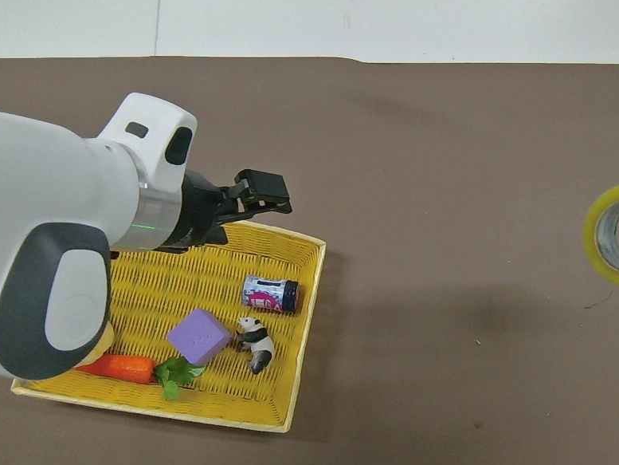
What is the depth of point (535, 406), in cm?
85.5
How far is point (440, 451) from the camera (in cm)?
84.7
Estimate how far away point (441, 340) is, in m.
0.86
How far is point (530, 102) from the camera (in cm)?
92.9
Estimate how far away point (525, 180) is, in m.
0.90
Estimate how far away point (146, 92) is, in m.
0.92
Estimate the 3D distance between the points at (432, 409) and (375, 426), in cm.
9.3
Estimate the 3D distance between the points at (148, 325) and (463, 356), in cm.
49.6
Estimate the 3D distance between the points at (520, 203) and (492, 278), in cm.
13.3
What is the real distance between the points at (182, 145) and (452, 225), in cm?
52.2
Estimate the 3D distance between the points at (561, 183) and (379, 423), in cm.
48.9
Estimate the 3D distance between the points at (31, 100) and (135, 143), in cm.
65.0
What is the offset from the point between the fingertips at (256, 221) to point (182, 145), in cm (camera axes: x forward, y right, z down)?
-19.0, -1.6, -4.5
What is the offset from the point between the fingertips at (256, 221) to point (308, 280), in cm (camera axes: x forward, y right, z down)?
19.1, 3.5, 7.2
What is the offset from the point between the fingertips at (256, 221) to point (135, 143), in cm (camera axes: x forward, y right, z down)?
-19.6, -5.1, -4.5
